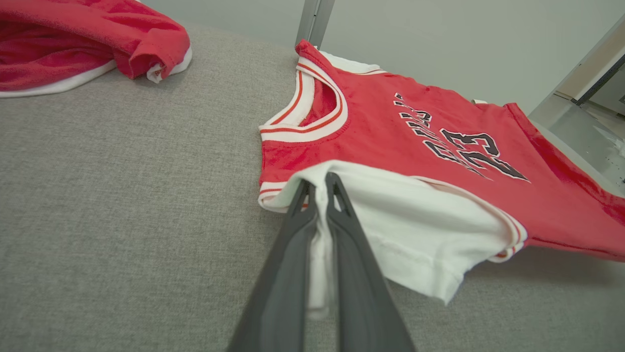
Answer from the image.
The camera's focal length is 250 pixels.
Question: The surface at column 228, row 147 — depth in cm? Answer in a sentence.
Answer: It's 19.6 cm away.

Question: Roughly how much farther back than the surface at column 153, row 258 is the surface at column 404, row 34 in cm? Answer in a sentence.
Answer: The surface at column 404, row 34 is farther by 55.9 cm.

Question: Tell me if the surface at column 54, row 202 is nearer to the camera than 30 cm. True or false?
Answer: true

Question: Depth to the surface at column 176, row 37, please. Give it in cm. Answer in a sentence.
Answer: It's 22.4 cm away.

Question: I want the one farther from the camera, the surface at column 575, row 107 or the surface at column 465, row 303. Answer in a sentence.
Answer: That's the surface at column 575, row 107.

